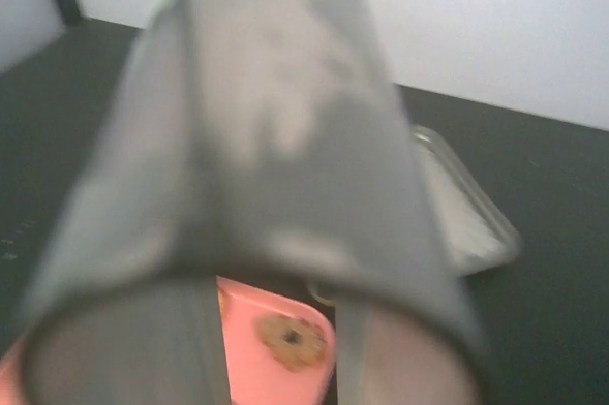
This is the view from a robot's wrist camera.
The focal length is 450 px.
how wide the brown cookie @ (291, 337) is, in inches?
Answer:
1.4 inches
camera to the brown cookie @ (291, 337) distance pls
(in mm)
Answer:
327 millimetres
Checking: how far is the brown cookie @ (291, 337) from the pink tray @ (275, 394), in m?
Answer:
0.040 metres
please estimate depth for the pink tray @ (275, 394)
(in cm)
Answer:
30.7 centimetres
